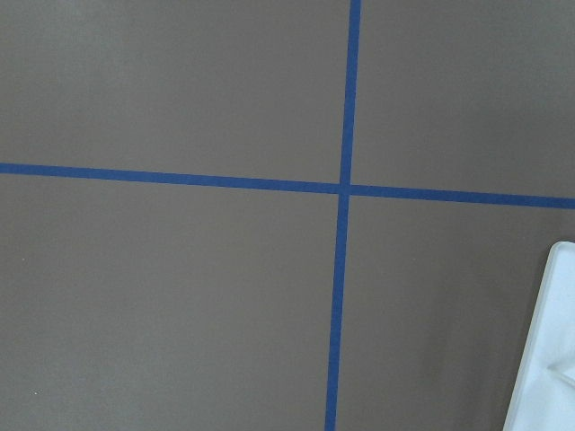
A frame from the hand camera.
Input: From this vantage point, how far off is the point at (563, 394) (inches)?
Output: 14.3 inches
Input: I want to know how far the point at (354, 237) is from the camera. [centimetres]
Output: 37.8 centimetres
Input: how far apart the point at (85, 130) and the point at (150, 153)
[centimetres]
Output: 6.4 centimetres
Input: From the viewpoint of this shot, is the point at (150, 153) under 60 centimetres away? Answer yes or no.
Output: yes
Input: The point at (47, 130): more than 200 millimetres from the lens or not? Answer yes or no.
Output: yes
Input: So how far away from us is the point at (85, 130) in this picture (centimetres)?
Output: 38.7 centimetres
